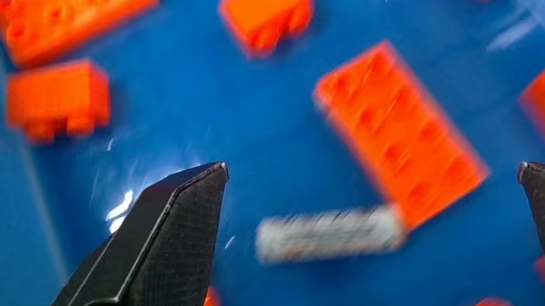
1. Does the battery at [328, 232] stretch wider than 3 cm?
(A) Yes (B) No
B
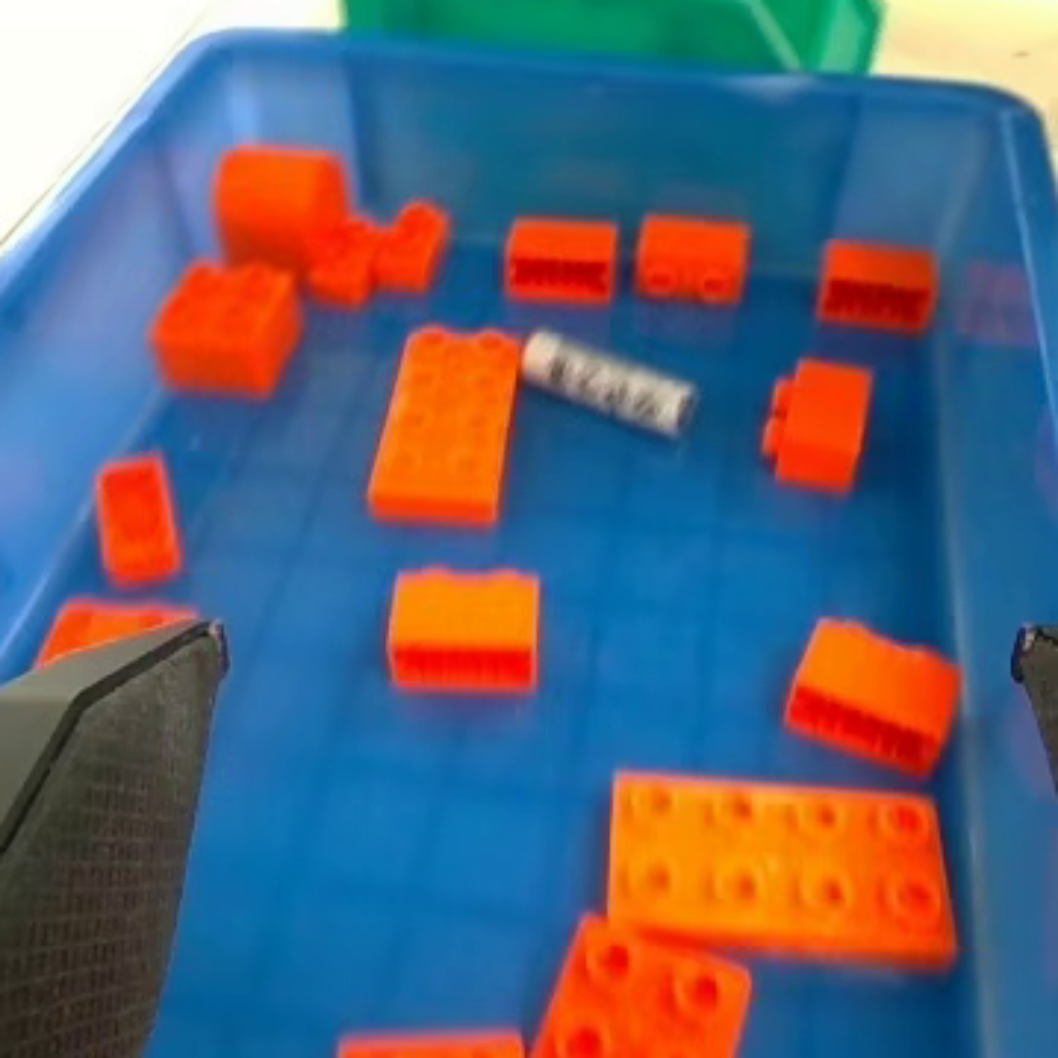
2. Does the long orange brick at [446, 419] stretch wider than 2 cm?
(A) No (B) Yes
B
